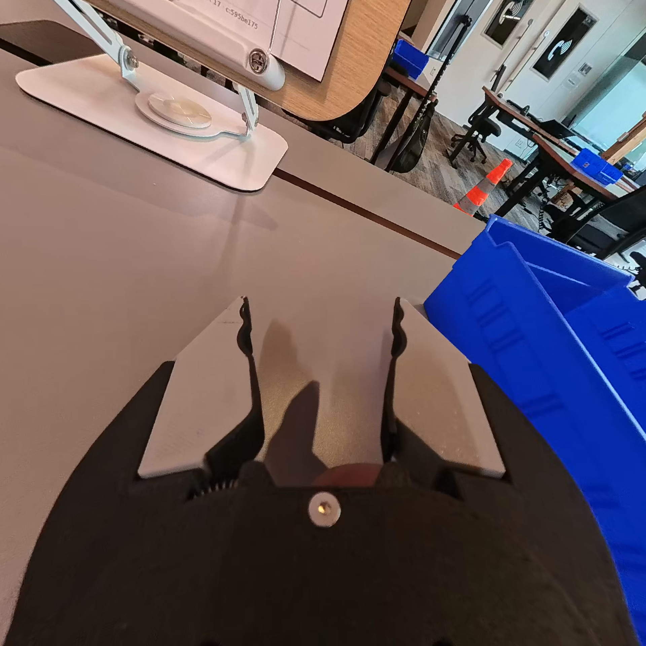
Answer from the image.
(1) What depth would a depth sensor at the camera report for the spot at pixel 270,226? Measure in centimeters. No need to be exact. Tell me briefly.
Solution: In this image, the depth of the spot at pixel 270,226 is roughly 27 cm.
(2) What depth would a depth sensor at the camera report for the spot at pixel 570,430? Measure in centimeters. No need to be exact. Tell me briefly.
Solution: In this image, the depth of the spot at pixel 570,430 is roughly 15 cm.
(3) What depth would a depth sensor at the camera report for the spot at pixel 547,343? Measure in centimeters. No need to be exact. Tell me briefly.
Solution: In this image, the depth of the spot at pixel 547,343 is roughly 16 cm.
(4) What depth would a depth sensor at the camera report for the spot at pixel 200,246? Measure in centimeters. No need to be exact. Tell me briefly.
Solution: In this image, the depth of the spot at pixel 200,246 is roughly 22 cm.
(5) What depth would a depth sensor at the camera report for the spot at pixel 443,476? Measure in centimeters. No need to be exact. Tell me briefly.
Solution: In this image, the depth of the spot at pixel 443,476 is roughly 6 cm.
